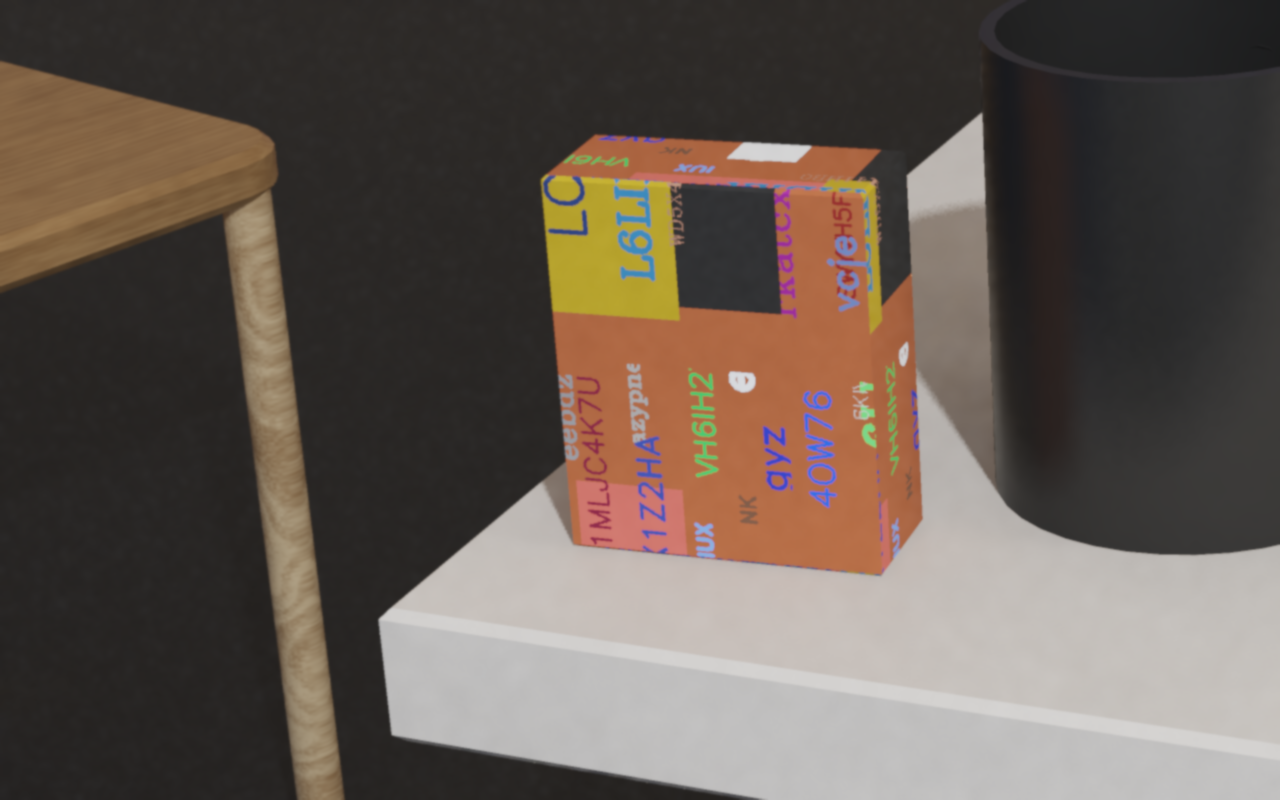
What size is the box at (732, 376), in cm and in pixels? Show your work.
Real size ~ 8.4 cm
Opposite edges: (722, 142), (741, 561)
Size in pixels = sqrt((741 - 722)**2 + (561 - 142)**2) = 419 px
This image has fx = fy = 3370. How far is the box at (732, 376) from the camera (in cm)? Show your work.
Depth = focal length * real size / size in pixels = 3370 * 8.4 / 419 = 67.6 cm
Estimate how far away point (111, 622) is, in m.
2.382
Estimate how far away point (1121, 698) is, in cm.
61.5
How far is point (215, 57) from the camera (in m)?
3.710
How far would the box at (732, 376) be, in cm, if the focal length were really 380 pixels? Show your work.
Depth = focal length * real size / size in pixels = 380 * 8.4 / 419 = 7.6 cm
